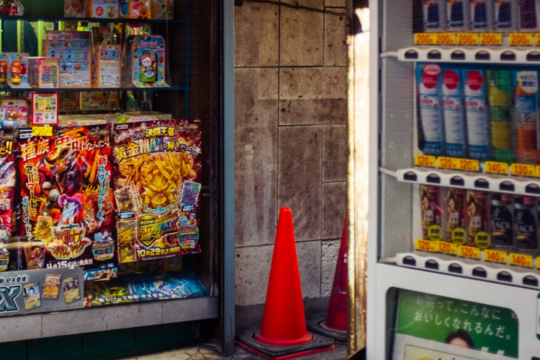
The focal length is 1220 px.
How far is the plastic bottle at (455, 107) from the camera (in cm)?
432.8
